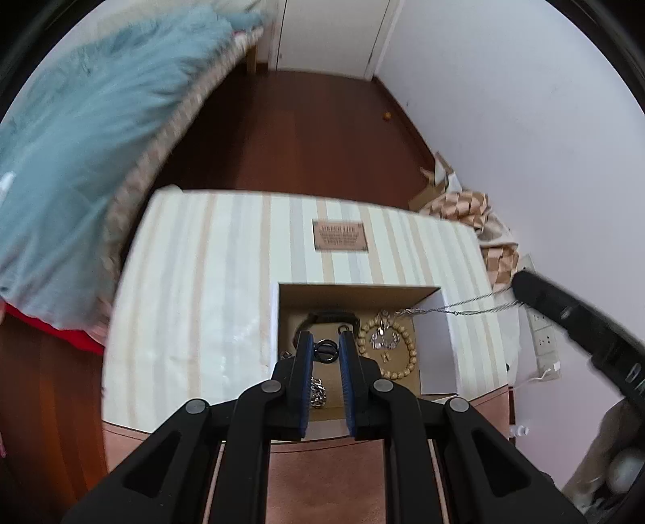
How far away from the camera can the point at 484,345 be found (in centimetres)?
30.8

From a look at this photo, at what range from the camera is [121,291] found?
24.1cm

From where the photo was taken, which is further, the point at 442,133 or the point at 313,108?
the point at 313,108

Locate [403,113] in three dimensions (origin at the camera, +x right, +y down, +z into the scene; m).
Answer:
(0.542, -1.096, 1.379)

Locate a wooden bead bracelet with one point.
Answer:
[411, 363]

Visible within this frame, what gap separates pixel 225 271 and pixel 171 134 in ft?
1.331

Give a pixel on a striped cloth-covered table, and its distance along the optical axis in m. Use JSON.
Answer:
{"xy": [194, 290], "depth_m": 0.266}

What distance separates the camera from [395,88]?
1429 millimetres

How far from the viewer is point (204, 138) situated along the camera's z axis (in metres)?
1.015

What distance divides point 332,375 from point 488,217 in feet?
2.911

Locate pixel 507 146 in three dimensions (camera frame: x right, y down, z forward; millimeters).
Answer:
(706, -491, 661)

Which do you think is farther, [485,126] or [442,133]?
[442,133]

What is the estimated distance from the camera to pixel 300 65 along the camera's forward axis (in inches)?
61.47

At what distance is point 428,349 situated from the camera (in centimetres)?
26.1

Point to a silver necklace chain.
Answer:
(457, 313)

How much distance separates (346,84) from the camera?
1602mm

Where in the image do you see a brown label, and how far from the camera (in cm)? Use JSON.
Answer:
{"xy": [341, 236], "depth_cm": 33.9}

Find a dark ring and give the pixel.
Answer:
[325, 351]

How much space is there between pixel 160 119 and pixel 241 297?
16.20 inches

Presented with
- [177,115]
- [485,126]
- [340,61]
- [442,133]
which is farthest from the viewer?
[340,61]

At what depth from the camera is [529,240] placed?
2.078 ft

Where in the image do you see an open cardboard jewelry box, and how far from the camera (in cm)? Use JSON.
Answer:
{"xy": [429, 347], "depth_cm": 26.0}

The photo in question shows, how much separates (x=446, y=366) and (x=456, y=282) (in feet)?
0.543
